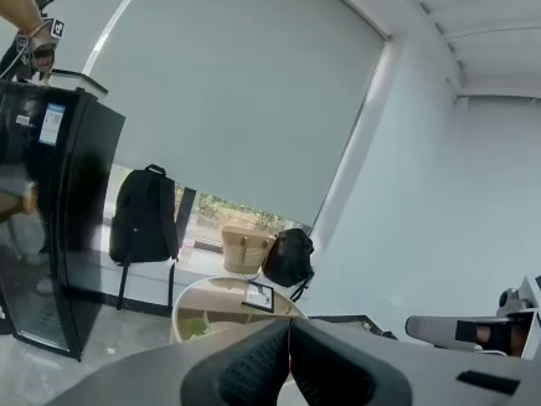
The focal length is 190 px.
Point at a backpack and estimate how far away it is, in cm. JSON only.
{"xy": [287, 265], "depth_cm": 119.5}
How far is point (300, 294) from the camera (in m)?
1.363
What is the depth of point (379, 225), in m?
1.549
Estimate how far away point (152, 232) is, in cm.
89.4
